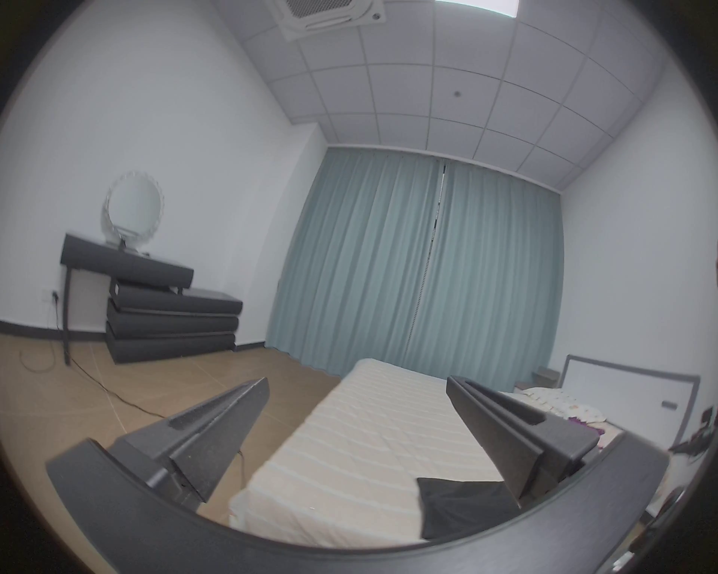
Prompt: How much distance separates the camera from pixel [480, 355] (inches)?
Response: Roughly 67.8 inches.

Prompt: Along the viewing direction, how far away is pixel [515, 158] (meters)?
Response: Roughly 1.626 meters.

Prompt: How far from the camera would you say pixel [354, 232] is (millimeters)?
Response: Roughly 2189 millimeters.

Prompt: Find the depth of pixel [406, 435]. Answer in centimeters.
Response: Roughly 62.2 centimeters.

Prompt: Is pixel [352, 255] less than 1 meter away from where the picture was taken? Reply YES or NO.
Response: NO.

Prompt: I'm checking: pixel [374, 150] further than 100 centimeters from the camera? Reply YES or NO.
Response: YES.

